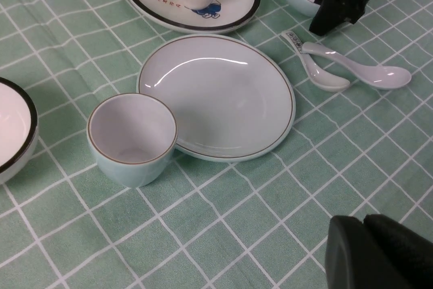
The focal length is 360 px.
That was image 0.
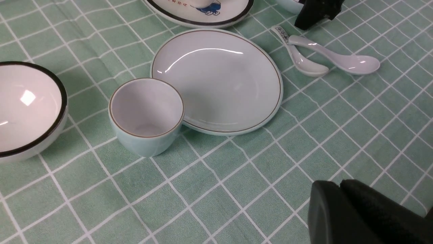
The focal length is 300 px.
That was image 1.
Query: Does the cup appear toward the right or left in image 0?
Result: left
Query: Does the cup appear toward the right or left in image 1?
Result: left
